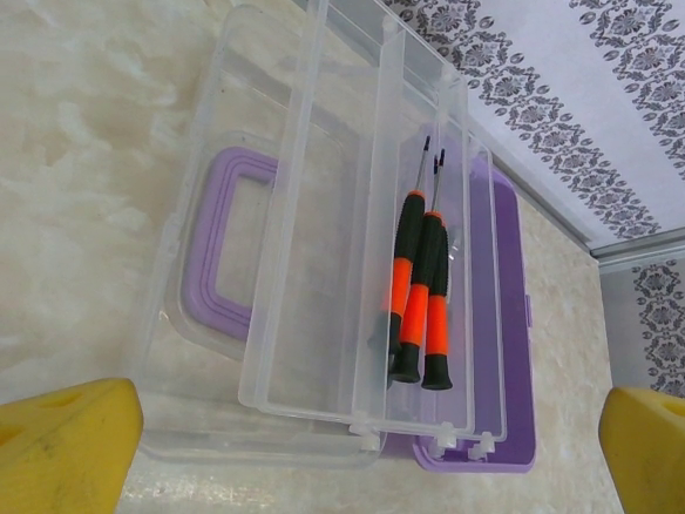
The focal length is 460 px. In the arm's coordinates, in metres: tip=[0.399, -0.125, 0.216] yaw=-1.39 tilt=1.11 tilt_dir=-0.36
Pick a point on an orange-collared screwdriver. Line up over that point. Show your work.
Orange-collared screwdriver: pixel (413, 210)
Going straight down, the gripper lands at: (72, 425)
Offset right in the picture ≈ 0.110 m
Offset up in the picture ≈ 0.112 m
Picture right, in the arm's axes = (cos(yaw), sin(yaw)) = (cos(-1.39), sin(-1.39)) = (0.180, -0.984)
Picture up, in the arm's axes = (-sin(yaw), cos(yaw)) = (0.984, 0.180)
Move = offset right * picture right + offset up * picture up = 0.110 * (0.180, -0.984) + 0.112 * (0.984, 0.180) = (0.130, -0.088) m
Goal = tip + move = (0.399, -0.125) + (0.130, -0.088) = (0.529, -0.213) m
Distance to move = sqrt(0.130^2 + (-0.088)^2) = 0.157 m
Lined up to begin with (within 0.02 m)? 0.157 >= 0.02, so no
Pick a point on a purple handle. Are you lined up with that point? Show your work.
Purple handle: pixel (236, 163)
Going straight down, the gripper lands at: (72, 425)
Offset right in the picture ≈ 0.057 m
Offset up in the picture ≈ 0.168 m
Picture right, in the arm's axes = (cos(yaw), sin(yaw)) = (cos(-1.39), sin(-1.39)) = (0.180, -0.984)
Picture up, in the arm's axes = (-sin(yaw), cos(yaw)) = (0.984, 0.180)
Move = offset right * picture right + offset up * picture up = 0.057 * (0.180, -0.984) + 0.168 * (0.984, 0.180) = (0.176, -0.026) m
Goal = tip + move = (0.399, -0.125) + (0.176, -0.026) = (0.575, -0.151) m
Distance to move = sqrt(0.176^2 + (-0.026)^2) = 0.178 m
Lined up (within 0.02 m)? 0.178 >= 0.02, so no
